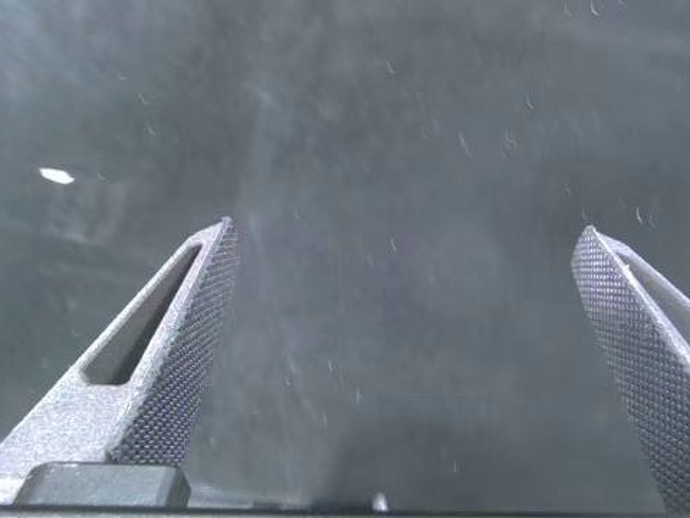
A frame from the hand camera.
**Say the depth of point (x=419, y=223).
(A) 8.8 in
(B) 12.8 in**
(B) 12.8 in

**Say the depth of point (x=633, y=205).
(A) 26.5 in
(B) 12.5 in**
(B) 12.5 in

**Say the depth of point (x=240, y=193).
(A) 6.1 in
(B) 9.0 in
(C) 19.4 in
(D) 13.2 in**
(D) 13.2 in

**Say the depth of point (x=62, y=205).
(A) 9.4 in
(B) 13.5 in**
(B) 13.5 in

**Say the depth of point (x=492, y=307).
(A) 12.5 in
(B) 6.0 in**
(A) 12.5 in

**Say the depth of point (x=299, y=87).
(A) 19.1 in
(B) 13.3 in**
(B) 13.3 in

